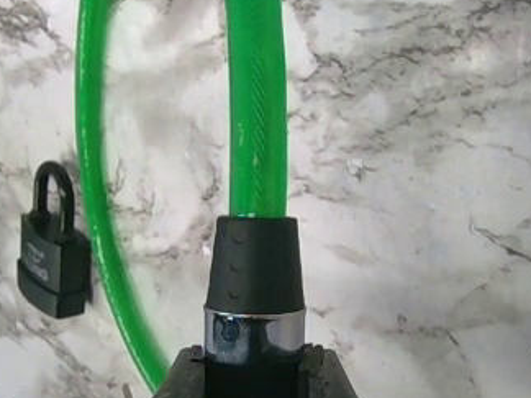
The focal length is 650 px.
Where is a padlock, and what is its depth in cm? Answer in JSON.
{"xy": [54, 251], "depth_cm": 37.1}
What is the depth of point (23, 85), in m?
0.397
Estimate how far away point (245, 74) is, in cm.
13.0
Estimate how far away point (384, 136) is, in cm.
21.7
